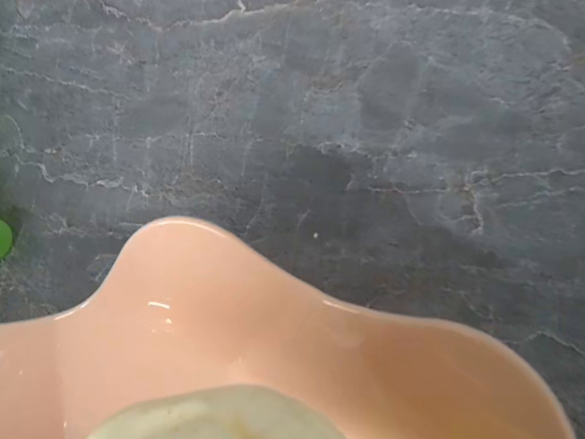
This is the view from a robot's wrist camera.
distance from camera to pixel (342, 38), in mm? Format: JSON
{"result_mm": 250}

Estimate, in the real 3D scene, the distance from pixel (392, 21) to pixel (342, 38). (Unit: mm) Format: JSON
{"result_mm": 21}

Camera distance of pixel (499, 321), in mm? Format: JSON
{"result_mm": 211}

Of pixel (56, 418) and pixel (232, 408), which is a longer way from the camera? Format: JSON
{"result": "pixel (56, 418)"}

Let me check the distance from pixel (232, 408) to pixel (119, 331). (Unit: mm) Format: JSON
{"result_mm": 114}

